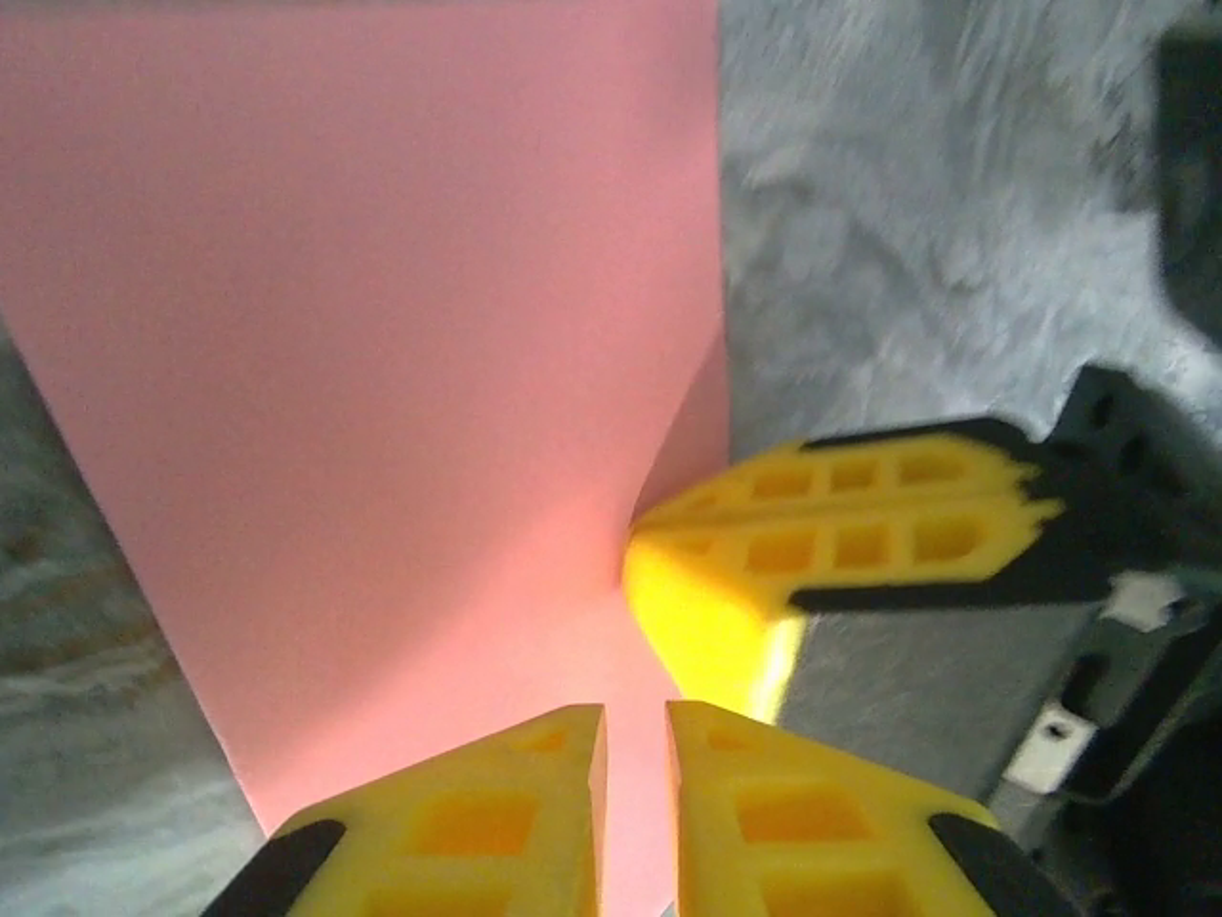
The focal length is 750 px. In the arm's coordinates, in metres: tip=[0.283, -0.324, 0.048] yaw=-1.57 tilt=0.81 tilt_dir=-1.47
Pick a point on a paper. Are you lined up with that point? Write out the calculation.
Paper: pixel (382, 344)
Spot straight below the gripper: (476, 635)
Error right in the picture ≈ -0.010 m
Error up in the picture ≈ 0.047 m
Picture right, in the arm's axes = (cos(yaw), sin(yaw)) = (cos(-1.57), sin(-1.57)) = (0.001, -1.000)
Picture up, in the arm's axes = (-sin(yaw), cos(yaw)) = (1.000, 0.001)
Move = error right × picture right + error up × picture up = -0.010 × (0.001, -1.000) + 0.047 × (1.000, 0.001) = (0.047, 0.010) m
Target = tip + move = (0.283, -0.324) + (0.047, 0.010) = (0.330, -0.314) m
Length of the move = √(0.047² + 0.010²) = 0.048 m
Lined up (within 0.02 m)? 0.048 ≥ 0.02, so no
